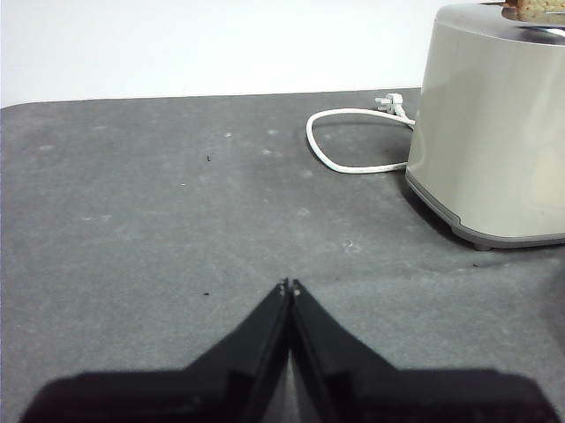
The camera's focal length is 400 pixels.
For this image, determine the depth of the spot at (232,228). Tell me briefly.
In camera coordinates, the spot at (232,228) has a depth of 0.378 metres.
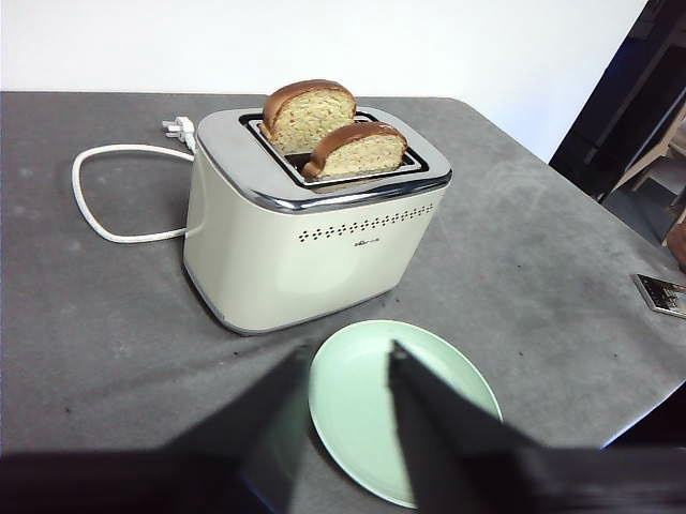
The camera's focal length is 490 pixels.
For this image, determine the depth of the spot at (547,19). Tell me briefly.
In camera coordinates, the spot at (547,19) has a depth of 1.221 metres.
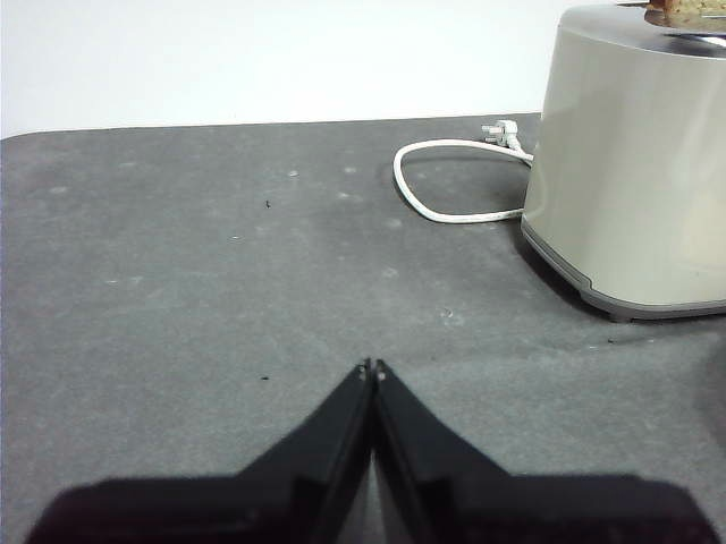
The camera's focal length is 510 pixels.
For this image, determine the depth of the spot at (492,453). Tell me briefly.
In camera coordinates, the spot at (492,453) has a depth of 0.262 metres.
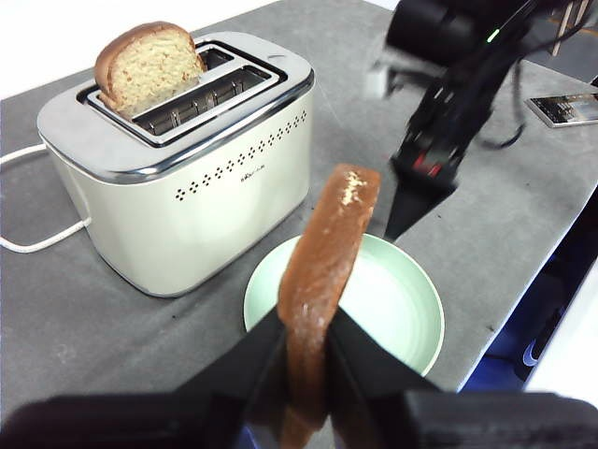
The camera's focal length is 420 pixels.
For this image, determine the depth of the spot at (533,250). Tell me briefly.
In camera coordinates, the spot at (533,250) has a depth of 0.520 metres.
